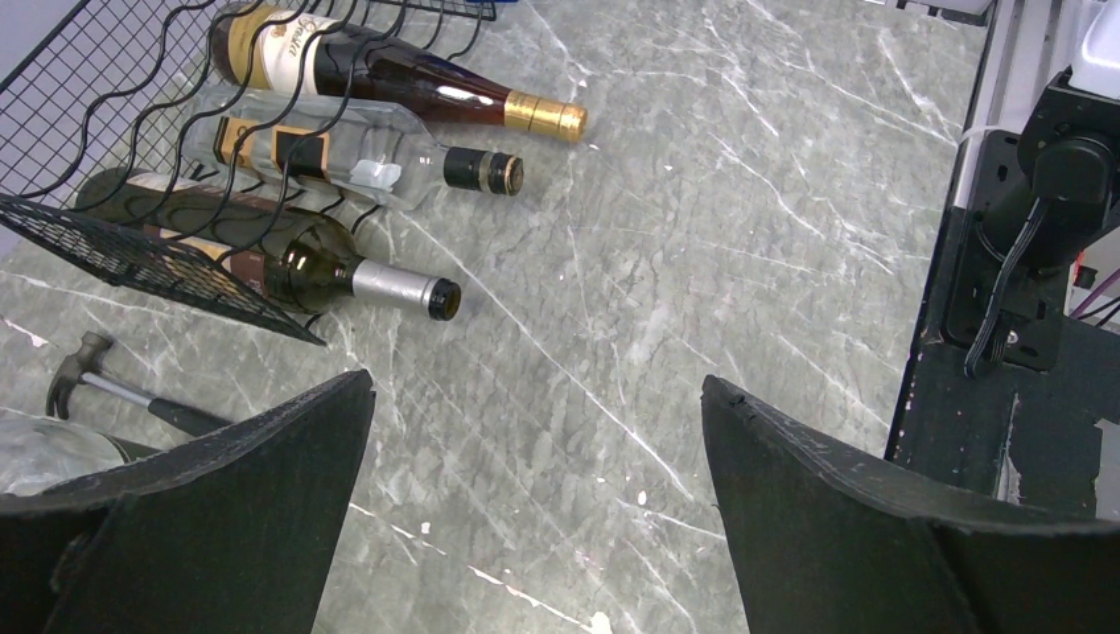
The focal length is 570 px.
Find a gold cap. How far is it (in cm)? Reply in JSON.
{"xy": [550, 118], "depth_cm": 45.0}
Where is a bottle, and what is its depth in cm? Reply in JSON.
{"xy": [301, 267], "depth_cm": 38.3}
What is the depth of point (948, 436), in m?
0.37
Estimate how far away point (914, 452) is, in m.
0.37
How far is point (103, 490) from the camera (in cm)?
7.3
